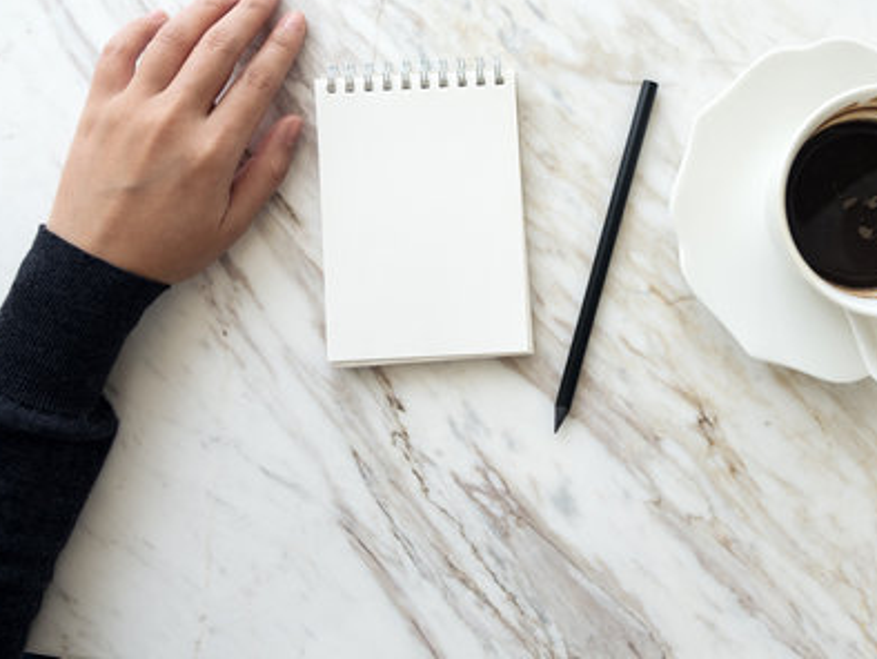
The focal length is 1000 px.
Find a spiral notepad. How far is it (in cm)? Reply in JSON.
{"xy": [421, 214], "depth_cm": 49.2}
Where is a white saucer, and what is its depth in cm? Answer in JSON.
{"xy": [742, 205], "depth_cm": 46.1}
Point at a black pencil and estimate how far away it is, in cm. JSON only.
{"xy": [604, 250], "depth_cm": 49.1}
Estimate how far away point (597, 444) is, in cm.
49.6
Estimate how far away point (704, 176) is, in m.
0.46
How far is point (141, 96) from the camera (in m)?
0.49
